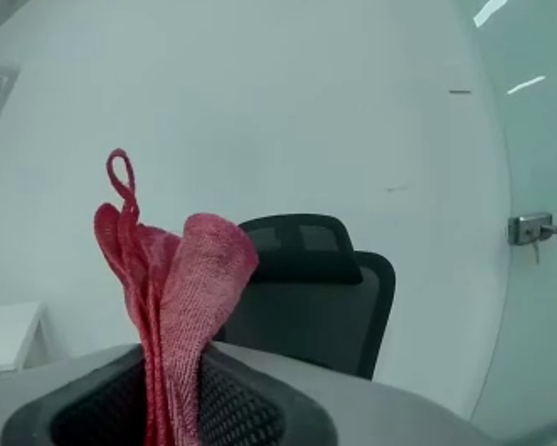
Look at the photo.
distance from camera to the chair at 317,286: 69.9 cm
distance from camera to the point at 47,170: 81.0 cm
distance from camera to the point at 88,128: 78.7 cm
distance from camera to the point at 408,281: 80.4 cm
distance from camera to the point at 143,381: 7.8 cm
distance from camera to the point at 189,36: 74.3 cm
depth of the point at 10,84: 75.8 cm
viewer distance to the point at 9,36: 71.8 cm
